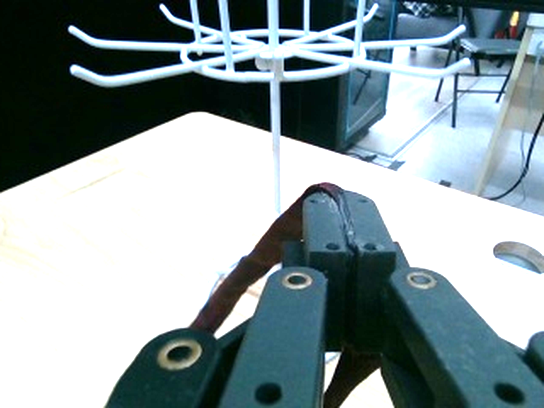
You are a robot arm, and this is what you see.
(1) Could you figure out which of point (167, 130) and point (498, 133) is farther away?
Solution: Point (498, 133).
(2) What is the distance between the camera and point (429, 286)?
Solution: About 6.7 centimetres.
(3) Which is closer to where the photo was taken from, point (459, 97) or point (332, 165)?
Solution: Point (332, 165).
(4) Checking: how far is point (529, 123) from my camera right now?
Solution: About 125.0 centimetres.
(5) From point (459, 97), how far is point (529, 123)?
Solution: About 133.6 centimetres.
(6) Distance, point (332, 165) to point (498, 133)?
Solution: About 117.6 centimetres.
